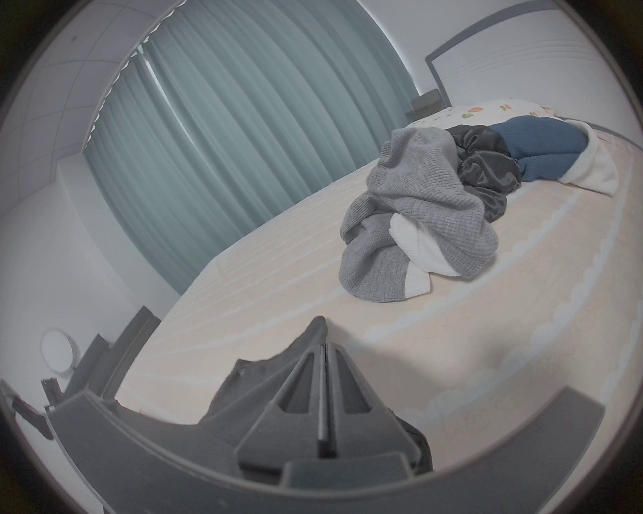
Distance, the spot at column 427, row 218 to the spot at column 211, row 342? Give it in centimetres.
39.9
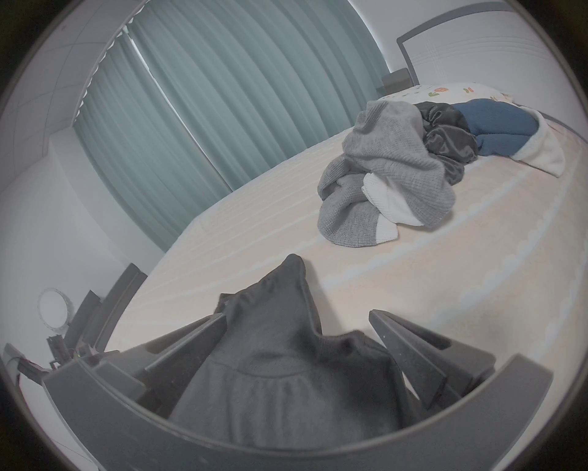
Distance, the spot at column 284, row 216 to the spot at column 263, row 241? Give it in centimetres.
7.3
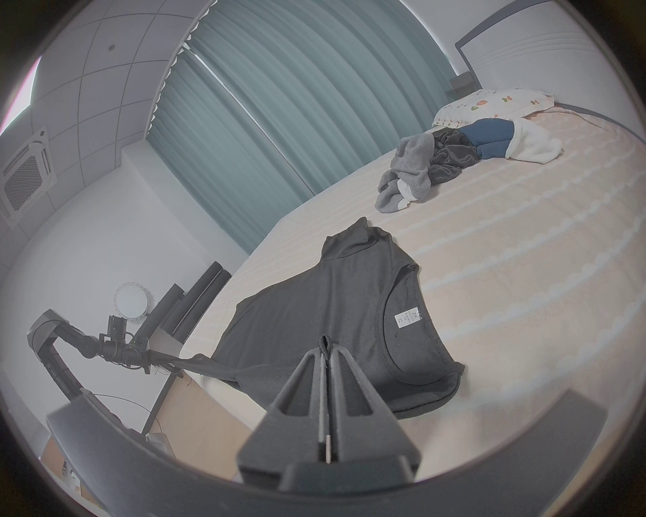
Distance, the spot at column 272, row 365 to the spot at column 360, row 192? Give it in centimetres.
69.7
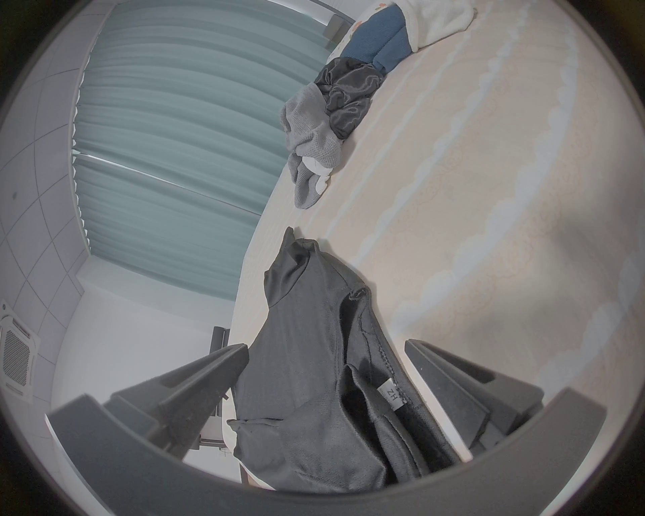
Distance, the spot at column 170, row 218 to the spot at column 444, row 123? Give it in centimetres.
195.9
